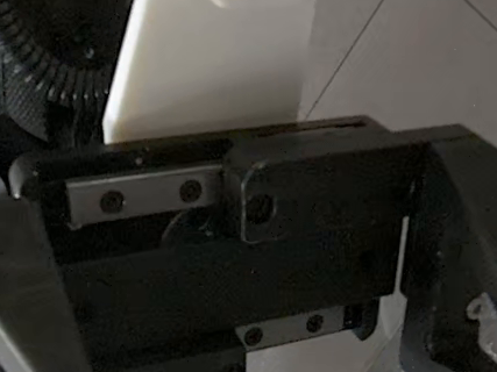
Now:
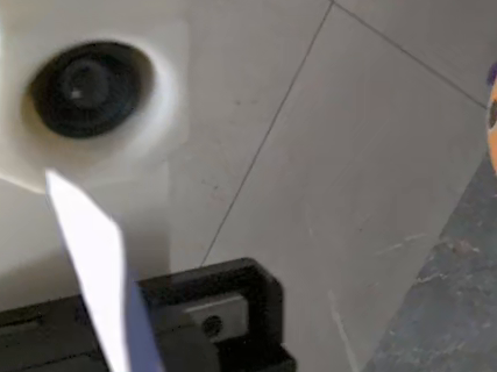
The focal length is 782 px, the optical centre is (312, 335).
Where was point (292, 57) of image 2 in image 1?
[367, 3]
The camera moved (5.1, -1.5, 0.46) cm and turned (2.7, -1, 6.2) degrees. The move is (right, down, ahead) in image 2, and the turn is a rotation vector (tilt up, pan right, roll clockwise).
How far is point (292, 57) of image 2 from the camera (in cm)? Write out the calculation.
Same point in image 1: (367, 3)
Lens distortion: small, but non-square pixels can throw off triangulation
Estimated depth ≈ 70.5 cm
